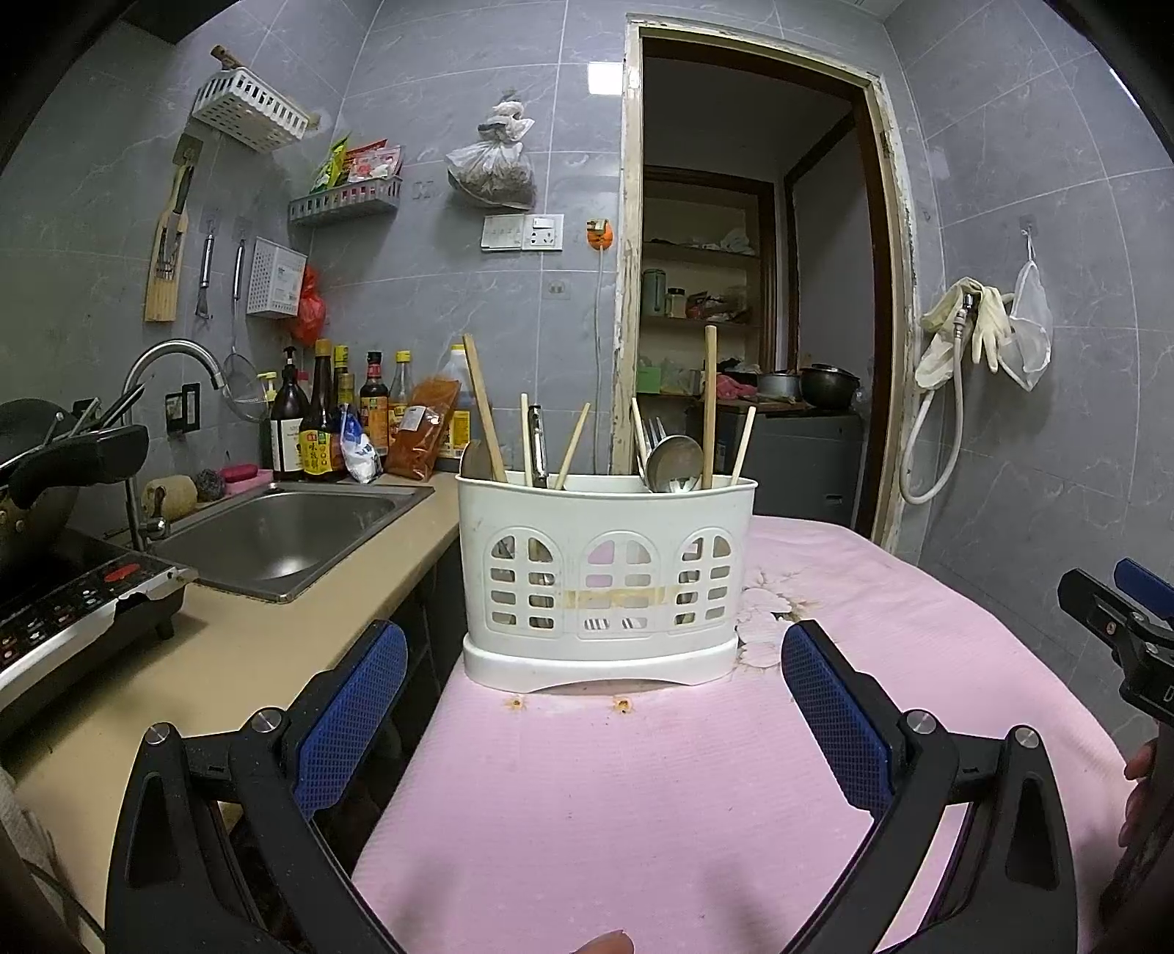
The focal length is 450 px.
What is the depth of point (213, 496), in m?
0.580
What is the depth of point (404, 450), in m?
0.795
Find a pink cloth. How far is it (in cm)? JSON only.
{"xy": [690, 820], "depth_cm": 16.1}
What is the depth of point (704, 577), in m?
0.260
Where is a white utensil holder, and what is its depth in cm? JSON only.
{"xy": [601, 577], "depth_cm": 24.7}
